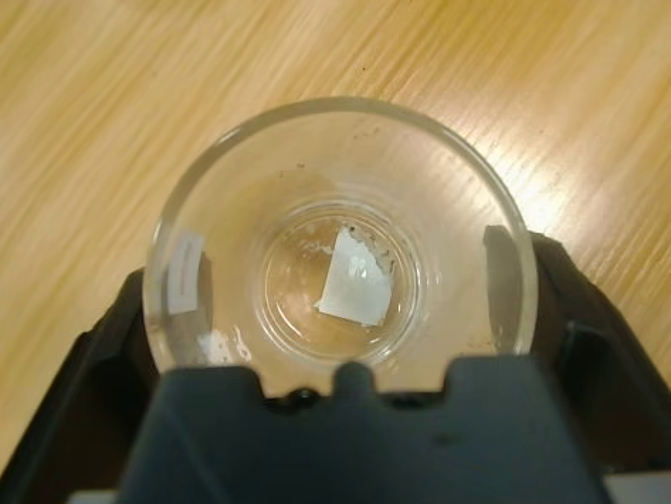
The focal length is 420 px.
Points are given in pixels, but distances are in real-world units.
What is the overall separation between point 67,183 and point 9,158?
24 millimetres

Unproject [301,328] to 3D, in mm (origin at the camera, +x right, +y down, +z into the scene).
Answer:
(-13, 29, 158)

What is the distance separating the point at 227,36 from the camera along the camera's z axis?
167 millimetres

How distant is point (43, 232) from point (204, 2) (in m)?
0.107

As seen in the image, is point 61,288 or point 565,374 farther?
point 61,288

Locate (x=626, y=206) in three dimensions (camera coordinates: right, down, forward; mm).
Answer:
(116, -18, 168)

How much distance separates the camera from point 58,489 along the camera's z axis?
6.7cm

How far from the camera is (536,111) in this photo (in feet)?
0.554

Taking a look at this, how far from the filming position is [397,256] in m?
0.155

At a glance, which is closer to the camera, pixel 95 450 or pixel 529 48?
pixel 95 450

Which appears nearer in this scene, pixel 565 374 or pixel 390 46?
pixel 565 374

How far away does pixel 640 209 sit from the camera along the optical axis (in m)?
0.168

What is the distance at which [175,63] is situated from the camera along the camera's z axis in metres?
0.165

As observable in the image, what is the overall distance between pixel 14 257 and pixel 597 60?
0.239m

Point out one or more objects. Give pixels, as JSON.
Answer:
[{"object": "small clear glass tumbler", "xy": [344, 216]}]

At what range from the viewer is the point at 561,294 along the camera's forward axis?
8.7 centimetres

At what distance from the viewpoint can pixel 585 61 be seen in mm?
171

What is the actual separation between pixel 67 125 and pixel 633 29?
225mm
